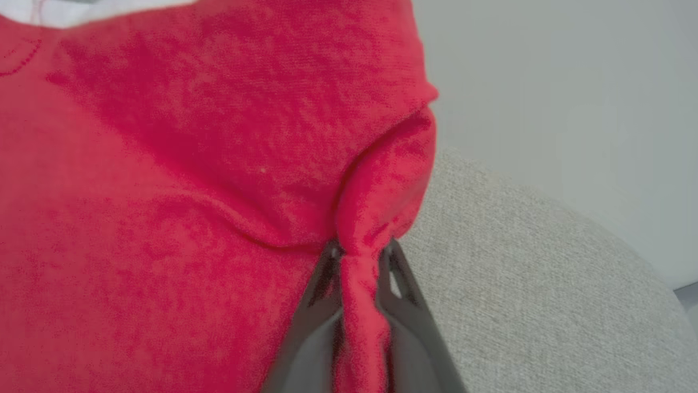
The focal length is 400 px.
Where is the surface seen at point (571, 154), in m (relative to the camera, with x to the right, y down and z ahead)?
(0.313, -0.059, 0.560)

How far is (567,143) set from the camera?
1.801 ft

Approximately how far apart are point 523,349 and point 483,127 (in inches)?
15.96

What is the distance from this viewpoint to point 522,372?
0.639 ft

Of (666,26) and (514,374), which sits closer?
(514,374)

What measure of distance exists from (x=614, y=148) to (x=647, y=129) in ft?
0.144

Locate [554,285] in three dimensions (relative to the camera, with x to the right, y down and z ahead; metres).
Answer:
(0.127, 0.055, 0.243)

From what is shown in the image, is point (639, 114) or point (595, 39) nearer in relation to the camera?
point (595, 39)

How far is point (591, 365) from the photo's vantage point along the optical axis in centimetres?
22.0

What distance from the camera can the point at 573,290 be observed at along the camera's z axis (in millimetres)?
249

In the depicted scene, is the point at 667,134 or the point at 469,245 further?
the point at 667,134

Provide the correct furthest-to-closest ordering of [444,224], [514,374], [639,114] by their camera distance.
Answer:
[639,114], [444,224], [514,374]

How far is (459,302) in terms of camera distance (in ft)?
0.659

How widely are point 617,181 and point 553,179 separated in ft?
0.277

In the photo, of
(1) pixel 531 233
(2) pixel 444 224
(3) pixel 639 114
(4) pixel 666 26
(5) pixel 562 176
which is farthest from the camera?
(5) pixel 562 176

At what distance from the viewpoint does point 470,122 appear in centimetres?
55.5

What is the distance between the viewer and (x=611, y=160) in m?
0.551

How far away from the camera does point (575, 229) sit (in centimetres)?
29.4

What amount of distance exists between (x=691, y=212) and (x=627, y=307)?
40.3cm

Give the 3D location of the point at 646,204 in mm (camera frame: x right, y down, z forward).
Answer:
(422, 11, 559)

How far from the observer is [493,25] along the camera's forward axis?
455mm

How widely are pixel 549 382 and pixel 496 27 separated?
39.1cm

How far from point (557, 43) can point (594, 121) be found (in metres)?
0.126
